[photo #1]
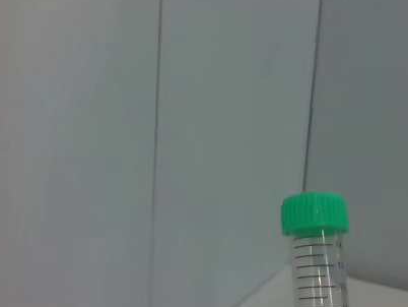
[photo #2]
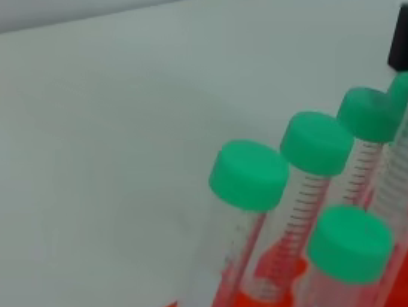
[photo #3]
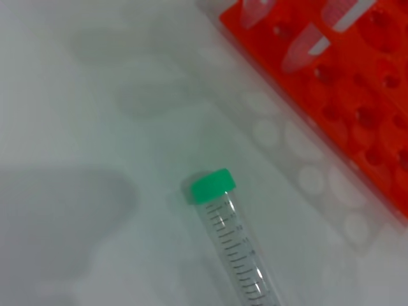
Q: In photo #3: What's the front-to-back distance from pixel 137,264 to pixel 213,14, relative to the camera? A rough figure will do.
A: ~55 millimeters
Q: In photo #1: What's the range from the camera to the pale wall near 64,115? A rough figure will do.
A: ~408 millimeters
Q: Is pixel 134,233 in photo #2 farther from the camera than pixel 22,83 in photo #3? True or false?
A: true
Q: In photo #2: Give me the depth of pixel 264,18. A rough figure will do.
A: ~648 millimeters
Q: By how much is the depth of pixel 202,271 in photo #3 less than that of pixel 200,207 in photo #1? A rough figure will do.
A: 426 millimeters
